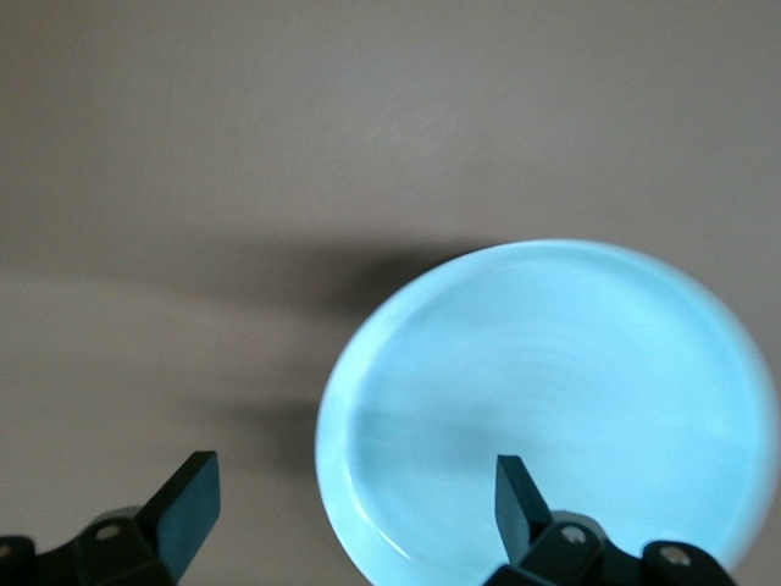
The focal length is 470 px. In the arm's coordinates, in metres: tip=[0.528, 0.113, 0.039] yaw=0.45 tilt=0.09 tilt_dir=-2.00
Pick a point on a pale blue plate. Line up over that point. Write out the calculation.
Pale blue plate: pixel (549, 414)
Spot straight below the gripper: (375, 411)
Offset right in the picture: about 0.077 m
Offset up in the picture: about -0.002 m
Picture right, in the arm's axes = (cos(yaw), sin(yaw)) = (cos(0.45), sin(0.45)) = (0.900, 0.435)
Picture up, in the arm's axes = (-sin(yaw), cos(yaw)) = (-0.435, 0.900)
Move = offset right * picture right + offset up * picture up = 0.077 * (0.900, 0.435) + (-0.002) * (-0.435, 0.900) = (0.070, 0.032) m
Goal = tip + move = (0.528, 0.113) + (0.070, 0.032) = (0.598, 0.145) m
Distance to move = sqrt(0.070^2 + 0.032^2) = 0.077 m
Lined up before the move (within 0.02 m)? 0.077 >= 0.02, so no
